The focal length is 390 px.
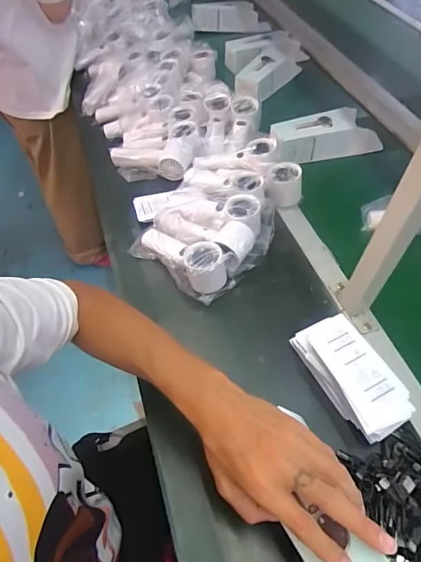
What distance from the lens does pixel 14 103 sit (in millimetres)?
1020

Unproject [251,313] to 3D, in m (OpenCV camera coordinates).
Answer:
(0.062, 0.048, 0.590)

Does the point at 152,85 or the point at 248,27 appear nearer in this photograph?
the point at 152,85

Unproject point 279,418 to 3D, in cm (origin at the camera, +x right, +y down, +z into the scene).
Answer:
(5.9, 11.7, 33.4)

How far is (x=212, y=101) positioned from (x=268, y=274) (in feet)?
1.373

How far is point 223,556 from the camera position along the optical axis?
1.359 ft

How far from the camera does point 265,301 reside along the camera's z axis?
0.601 metres

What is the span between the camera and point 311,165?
805 mm

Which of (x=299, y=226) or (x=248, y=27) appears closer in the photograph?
(x=299, y=226)

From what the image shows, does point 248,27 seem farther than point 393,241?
Yes

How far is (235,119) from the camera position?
0.817m

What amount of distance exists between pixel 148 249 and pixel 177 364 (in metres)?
0.291

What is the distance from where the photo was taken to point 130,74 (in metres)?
0.924

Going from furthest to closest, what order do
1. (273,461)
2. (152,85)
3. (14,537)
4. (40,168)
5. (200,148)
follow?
(40,168) > (152,85) > (200,148) > (273,461) > (14,537)

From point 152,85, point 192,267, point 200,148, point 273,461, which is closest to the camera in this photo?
point 273,461

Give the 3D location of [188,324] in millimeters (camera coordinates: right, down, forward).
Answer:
(-34, 65, 595)

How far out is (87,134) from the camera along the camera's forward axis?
0.874m

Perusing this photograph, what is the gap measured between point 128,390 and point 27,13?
1.013 meters

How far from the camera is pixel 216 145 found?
75.1 centimetres

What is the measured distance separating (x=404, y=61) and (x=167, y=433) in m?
1.621

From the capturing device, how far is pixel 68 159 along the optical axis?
3.710 ft

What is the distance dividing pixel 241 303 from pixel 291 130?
39.6 centimetres

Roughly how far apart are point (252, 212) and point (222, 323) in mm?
183
